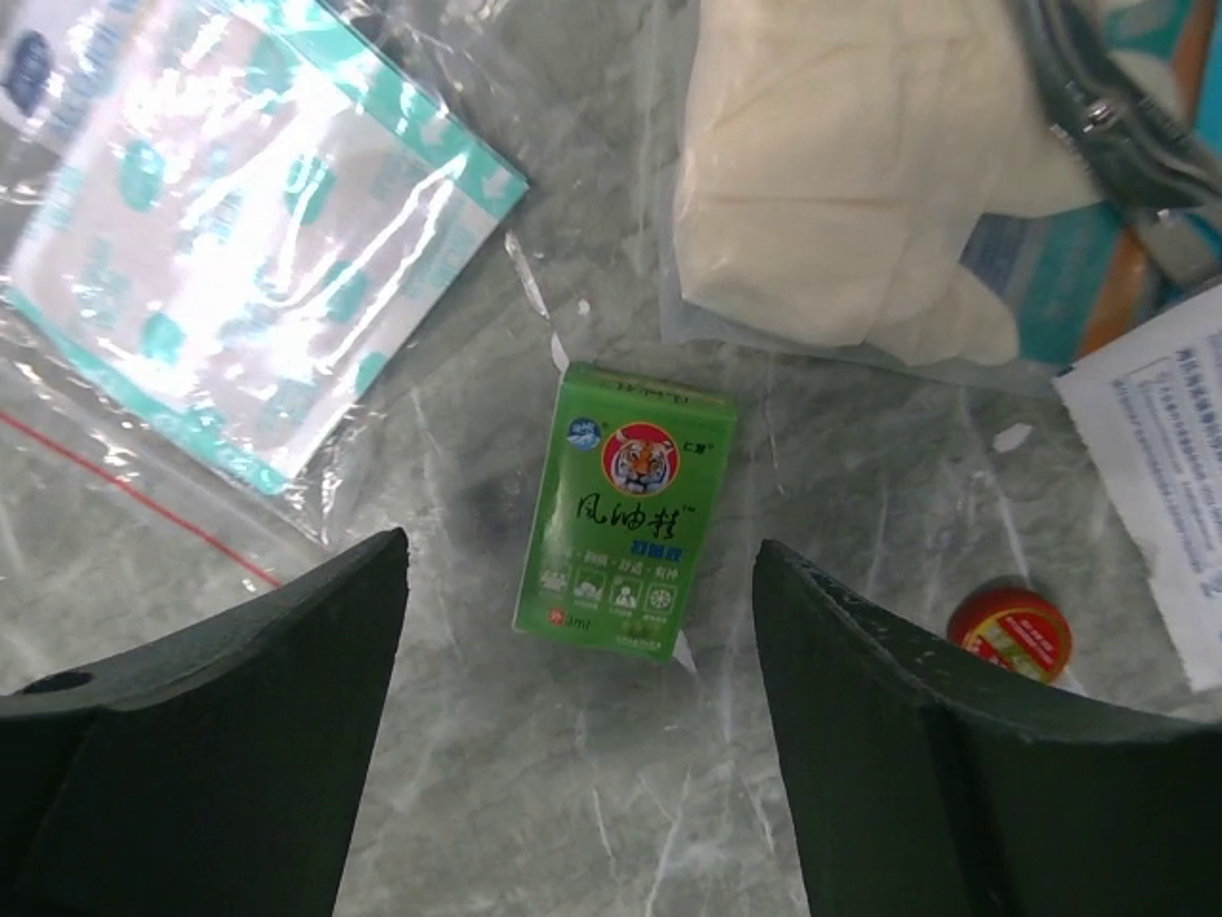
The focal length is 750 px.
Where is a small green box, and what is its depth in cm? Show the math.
Location: (629, 501)
Endpoints: (593, 646), (653, 378)
Size in pixels = sqrt((653 - 593)**2 + (646 - 378)**2) = 275 px
Actual size ~ 5.9 cm
Depth = focal length * actual size / size in pixels = 750 * 5.9 / 275 = 16.1 cm
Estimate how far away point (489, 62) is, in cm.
14.2
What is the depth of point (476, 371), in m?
0.16
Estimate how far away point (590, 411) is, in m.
0.14
